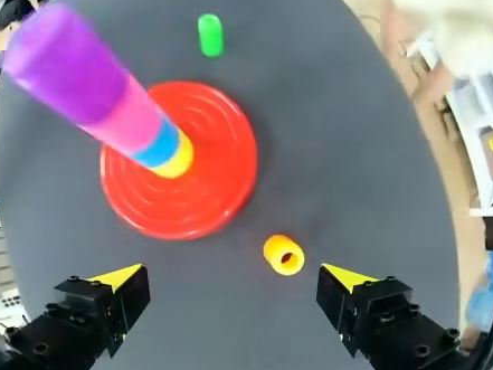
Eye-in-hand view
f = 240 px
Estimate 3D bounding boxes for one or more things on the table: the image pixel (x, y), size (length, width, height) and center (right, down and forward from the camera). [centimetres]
yellow cylinder: [282, 253]; [3.0, 2.8, 5.5]; [3.3, 6.2, 21.0] cm
green cylinder: [209, 25]; [2.6, 2.5, 5.1]; [-4.0, -17.3, 23.6] cm

